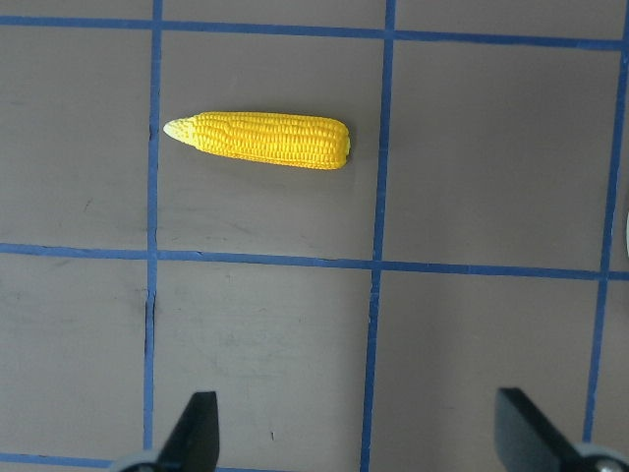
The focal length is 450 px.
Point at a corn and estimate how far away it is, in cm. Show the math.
Position in the image: (260, 140)
Edges: (165, 125), (350, 147)
Apparent span = √((350 - 165)² + (147 - 125)²) = 186 px
True span ≈ 18.3 cm
Depth = focal length × true span / apparent span = 450 × 18.3 / 186 = 44.3 cm
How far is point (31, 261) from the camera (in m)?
0.490
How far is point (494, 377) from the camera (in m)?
0.490
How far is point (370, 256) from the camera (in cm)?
48.3
